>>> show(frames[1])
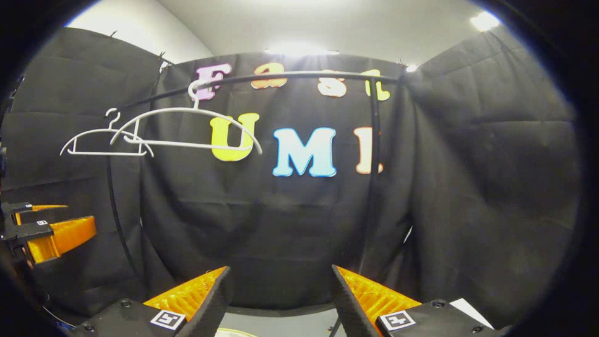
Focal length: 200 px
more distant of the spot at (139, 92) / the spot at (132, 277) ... the spot at (139, 92)
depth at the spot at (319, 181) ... 104cm
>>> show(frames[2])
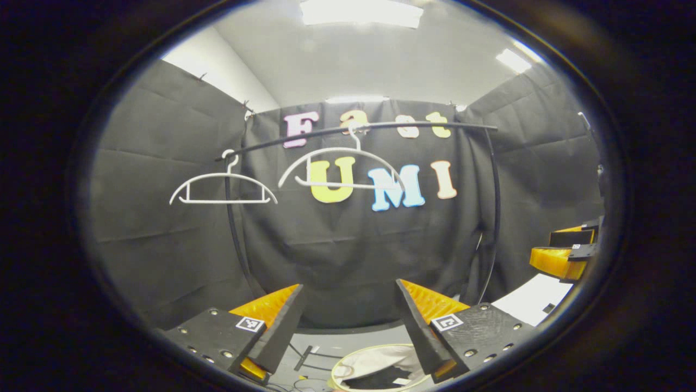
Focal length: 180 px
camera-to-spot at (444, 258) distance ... 116cm
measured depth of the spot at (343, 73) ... 198cm
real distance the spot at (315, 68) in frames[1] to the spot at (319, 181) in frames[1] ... 85cm
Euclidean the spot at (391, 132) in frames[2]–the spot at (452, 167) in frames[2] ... 56cm
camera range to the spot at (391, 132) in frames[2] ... 116cm
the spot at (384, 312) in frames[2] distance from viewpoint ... 112cm
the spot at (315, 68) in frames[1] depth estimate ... 116cm
